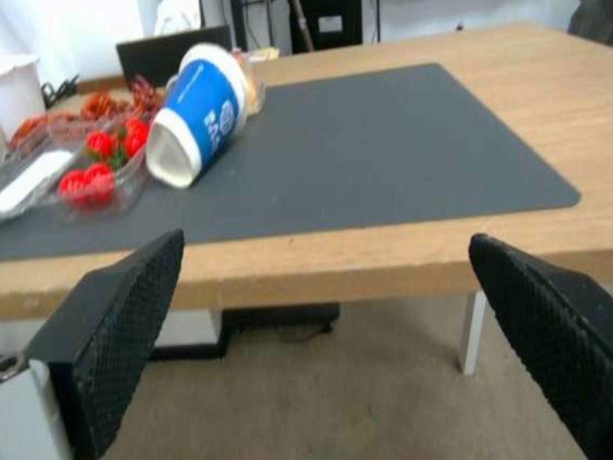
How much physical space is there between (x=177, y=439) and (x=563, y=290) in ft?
3.58

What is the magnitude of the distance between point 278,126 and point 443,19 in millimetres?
2690

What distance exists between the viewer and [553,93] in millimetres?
371

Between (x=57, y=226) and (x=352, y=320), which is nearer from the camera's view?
(x=57, y=226)

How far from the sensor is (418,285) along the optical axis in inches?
8.25

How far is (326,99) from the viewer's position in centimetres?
48.8

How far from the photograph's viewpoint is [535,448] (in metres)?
0.85

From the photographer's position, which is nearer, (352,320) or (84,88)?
(84,88)

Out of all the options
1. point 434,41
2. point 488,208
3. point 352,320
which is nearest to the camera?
point 488,208

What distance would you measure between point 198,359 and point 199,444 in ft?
0.84

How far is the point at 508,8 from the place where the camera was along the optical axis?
2595 millimetres

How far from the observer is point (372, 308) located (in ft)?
4.17

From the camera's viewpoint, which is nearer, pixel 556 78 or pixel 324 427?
pixel 556 78

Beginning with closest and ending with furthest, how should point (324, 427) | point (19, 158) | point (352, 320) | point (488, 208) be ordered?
point (488, 208) → point (19, 158) → point (324, 427) → point (352, 320)

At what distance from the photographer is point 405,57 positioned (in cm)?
59.9

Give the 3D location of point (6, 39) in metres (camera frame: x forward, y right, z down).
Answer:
(0.797, -0.724, -0.344)

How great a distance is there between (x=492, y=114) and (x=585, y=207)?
0.15 metres

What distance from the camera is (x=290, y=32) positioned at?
102.51 inches

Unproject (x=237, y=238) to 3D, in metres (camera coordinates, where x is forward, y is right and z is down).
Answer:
(0.255, -0.051, 0.005)

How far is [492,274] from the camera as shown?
0.11 m

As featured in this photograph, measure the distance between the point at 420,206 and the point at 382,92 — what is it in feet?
0.83

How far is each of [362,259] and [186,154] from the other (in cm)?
19.0

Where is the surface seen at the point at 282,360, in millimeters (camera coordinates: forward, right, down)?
(1144, -82, 324)
